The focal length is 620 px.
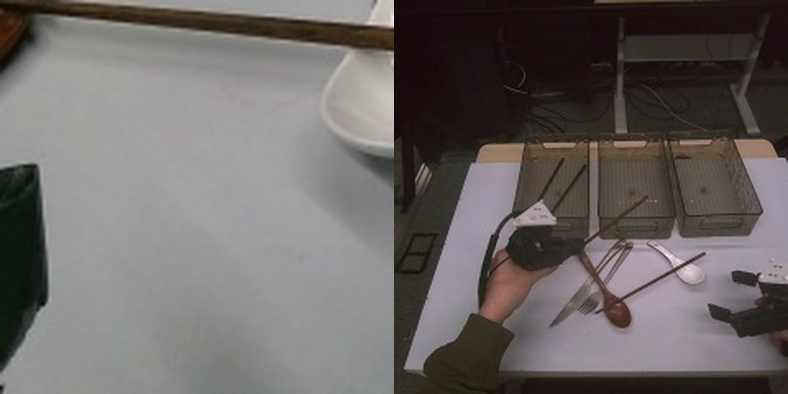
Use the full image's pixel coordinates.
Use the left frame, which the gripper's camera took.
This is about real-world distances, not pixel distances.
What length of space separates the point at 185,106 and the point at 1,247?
4.90 inches

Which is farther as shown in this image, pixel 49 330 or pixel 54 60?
pixel 54 60

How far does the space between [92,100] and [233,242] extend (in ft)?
0.253

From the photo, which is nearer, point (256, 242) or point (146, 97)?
point (256, 242)

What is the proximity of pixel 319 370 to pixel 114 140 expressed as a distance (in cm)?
9.5

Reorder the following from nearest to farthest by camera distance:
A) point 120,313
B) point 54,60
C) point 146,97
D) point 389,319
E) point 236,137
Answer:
point 389,319
point 120,313
point 236,137
point 146,97
point 54,60

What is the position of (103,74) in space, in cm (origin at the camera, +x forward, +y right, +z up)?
(21.2, -3.1, 4.2)

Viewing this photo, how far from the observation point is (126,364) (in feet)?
0.486

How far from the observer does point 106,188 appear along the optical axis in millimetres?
182

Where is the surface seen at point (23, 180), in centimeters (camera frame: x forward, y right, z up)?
(8.2, -2.2, 0.2)

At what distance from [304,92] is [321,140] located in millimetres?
20

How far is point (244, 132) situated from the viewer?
0.590 feet

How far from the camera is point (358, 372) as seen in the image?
0.430 feet

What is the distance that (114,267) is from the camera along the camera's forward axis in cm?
16.5

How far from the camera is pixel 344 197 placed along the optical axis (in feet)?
0.516

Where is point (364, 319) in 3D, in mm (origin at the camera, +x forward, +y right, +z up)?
(137, 38, -27)

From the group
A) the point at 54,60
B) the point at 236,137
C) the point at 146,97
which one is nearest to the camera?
the point at 236,137

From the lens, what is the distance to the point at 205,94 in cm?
19.3

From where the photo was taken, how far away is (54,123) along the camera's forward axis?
204 millimetres

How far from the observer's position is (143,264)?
0.534ft

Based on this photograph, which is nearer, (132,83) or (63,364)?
(63,364)
